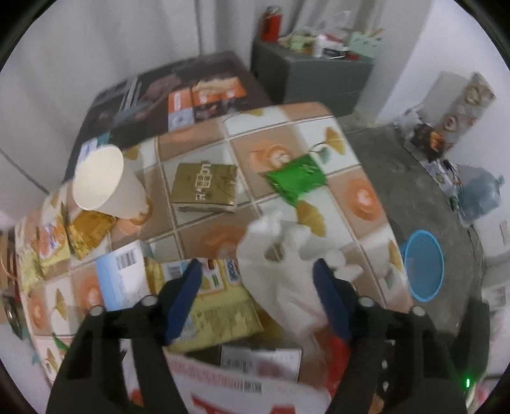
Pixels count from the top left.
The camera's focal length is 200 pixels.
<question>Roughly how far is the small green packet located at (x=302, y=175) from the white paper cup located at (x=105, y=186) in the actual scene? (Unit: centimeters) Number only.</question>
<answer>22.3</answer>
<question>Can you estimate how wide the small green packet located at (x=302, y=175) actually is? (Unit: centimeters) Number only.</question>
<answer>4.3</answer>
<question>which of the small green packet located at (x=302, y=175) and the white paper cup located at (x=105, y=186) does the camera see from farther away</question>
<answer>small green packet</answer>
